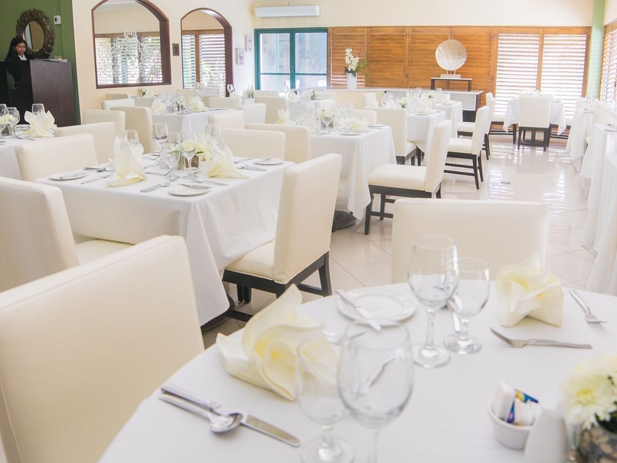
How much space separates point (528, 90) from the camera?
9.86 metres

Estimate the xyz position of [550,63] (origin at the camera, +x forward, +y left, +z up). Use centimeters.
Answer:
(961, -481, 334)

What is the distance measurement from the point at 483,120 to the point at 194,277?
438 cm

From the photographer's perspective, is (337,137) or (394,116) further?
(394,116)

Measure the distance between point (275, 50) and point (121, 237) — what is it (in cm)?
1040

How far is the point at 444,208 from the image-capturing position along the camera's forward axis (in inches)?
62.1

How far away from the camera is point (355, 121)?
4530 millimetres

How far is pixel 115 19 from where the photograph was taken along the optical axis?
13.1 metres

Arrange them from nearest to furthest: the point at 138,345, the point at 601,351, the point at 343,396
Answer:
the point at 343,396
the point at 601,351
the point at 138,345

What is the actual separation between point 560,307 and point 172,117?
5588 mm

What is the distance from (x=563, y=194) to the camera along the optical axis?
540 cm

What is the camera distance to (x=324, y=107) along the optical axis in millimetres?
7010

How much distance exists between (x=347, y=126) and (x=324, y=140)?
0.52 meters

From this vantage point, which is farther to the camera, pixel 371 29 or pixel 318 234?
pixel 371 29

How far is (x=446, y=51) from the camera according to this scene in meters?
10.2

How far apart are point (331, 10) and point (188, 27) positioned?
3.79 m

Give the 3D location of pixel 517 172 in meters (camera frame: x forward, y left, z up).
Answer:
(6.44, -2.71, 0.77)

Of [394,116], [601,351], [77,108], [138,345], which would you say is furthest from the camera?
[77,108]

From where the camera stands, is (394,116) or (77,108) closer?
(394,116)

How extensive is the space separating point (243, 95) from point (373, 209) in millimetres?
4637

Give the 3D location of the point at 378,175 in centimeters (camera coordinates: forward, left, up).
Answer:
(414, -57, 46)

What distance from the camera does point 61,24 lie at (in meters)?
7.70

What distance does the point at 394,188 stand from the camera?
13.4ft
